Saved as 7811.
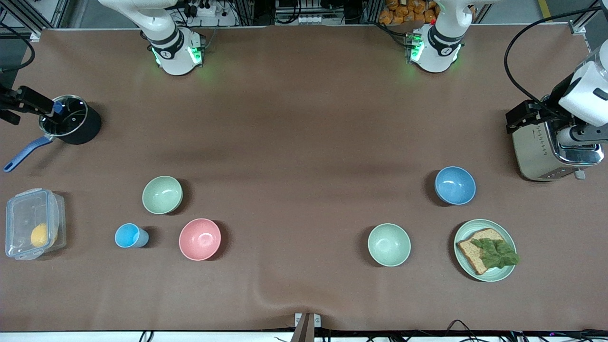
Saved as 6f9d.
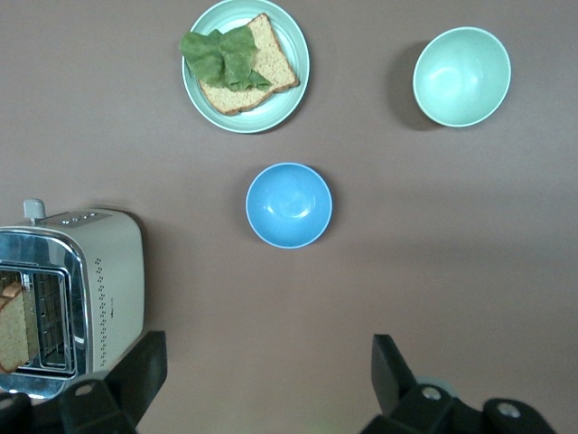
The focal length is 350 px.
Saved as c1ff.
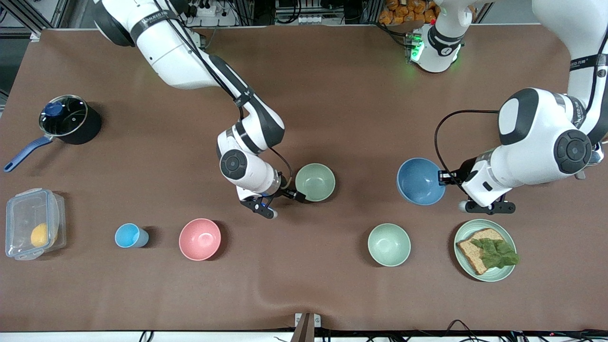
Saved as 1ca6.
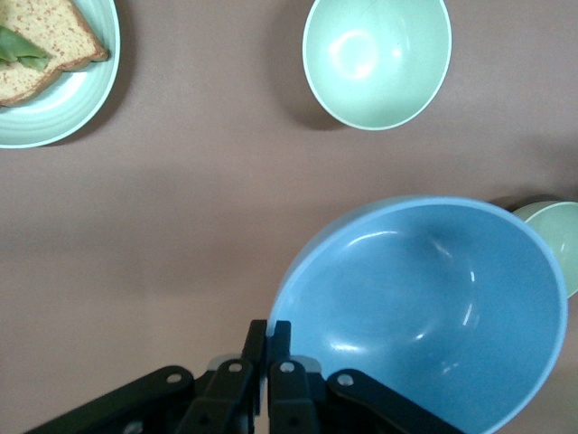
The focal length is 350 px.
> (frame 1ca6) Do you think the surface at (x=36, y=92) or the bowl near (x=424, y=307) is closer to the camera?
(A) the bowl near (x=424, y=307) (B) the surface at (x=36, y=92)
(A)
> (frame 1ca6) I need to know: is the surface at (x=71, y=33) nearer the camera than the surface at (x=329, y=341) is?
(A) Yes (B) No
(B)
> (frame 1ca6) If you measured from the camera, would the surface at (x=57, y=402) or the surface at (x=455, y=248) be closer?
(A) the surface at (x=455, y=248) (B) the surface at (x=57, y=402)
(A)
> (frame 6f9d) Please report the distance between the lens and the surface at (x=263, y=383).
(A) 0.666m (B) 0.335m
(A)
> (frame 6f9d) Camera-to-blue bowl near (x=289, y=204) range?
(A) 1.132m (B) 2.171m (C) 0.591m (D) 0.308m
(C)
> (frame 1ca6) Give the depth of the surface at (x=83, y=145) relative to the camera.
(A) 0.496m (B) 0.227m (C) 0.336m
(C)
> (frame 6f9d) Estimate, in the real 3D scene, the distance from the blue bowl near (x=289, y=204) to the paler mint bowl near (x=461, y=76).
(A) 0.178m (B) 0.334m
(B)
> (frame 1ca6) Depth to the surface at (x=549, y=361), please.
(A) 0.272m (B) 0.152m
(B)
